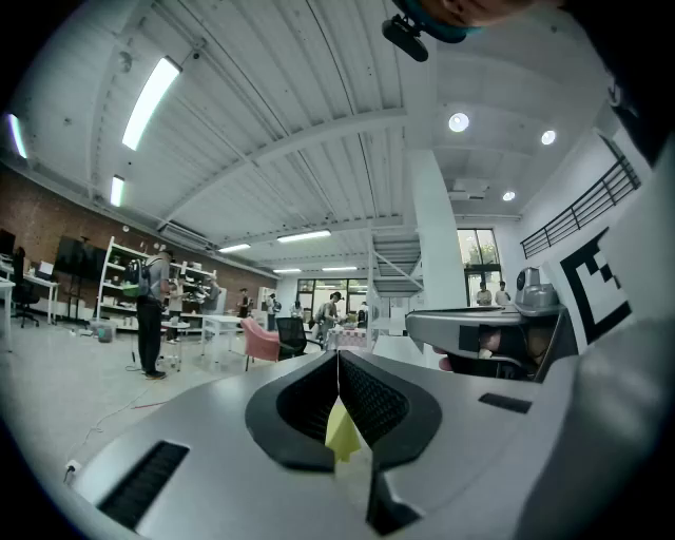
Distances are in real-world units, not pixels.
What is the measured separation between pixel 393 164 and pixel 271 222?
102.73 inches

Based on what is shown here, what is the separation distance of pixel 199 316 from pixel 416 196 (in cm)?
538.1

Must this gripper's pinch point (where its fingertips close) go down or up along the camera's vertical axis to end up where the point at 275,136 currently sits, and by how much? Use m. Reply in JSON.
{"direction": "up", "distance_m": 1.585}

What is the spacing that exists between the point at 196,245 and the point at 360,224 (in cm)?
442.4

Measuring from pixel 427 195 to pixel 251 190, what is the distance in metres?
2.501

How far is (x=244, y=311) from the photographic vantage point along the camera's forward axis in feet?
15.129

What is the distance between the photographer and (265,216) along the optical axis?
3.005 m

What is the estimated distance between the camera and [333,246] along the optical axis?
4448 mm

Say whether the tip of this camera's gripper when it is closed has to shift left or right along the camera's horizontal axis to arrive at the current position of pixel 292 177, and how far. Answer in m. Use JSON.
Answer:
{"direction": "left", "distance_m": 0.631}

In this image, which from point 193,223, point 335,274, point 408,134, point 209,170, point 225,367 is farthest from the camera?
point 335,274

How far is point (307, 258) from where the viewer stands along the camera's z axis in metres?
5.335

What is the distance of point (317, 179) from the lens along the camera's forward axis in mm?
2071

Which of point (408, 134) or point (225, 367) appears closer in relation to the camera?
point (408, 134)

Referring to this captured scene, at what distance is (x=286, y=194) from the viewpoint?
2389 mm

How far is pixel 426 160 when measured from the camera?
1.219m

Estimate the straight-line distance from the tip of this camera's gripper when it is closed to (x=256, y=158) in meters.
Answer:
2.128

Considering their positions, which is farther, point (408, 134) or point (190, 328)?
point (190, 328)

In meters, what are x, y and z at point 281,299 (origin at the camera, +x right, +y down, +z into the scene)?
(-2.033, 0.863, 5.677)

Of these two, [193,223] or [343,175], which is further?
[193,223]

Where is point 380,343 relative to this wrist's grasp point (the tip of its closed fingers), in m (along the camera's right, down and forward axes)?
(0.684, 1.018, 2.259)

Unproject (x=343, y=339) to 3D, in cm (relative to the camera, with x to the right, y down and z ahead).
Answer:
(13.4, 122.6, 295.9)

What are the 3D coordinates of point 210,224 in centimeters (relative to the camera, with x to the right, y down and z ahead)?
(-302.1, -124.1, 316.4)

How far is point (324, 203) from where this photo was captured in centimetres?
260.7

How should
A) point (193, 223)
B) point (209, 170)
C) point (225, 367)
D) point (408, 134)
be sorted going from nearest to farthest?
point (408, 134) → point (209, 170) → point (225, 367) → point (193, 223)

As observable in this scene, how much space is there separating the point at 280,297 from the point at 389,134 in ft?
18.385

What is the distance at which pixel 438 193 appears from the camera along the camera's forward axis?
3.694ft

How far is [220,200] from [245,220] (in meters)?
0.749
